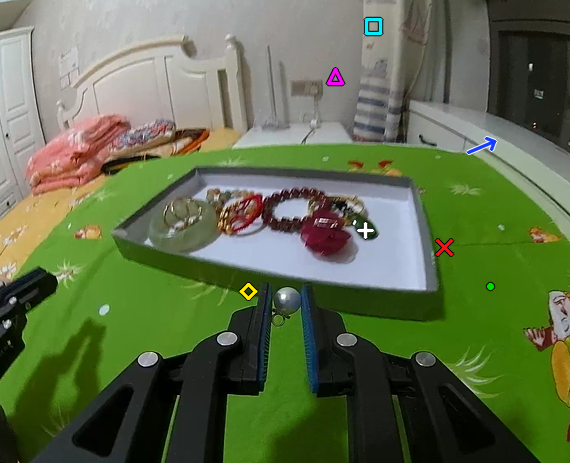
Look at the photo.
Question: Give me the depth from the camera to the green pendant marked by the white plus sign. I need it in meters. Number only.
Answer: 0.230

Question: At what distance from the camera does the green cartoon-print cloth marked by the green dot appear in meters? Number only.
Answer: 0.166

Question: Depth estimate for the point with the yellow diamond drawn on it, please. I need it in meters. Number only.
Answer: 0.191

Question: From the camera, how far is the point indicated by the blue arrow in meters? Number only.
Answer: 0.355

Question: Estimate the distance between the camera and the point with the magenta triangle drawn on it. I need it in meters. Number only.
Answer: 1.188

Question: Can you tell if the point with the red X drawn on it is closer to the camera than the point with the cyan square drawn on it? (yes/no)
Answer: yes

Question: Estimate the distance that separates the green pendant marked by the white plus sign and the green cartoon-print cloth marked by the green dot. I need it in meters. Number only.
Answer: 0.132

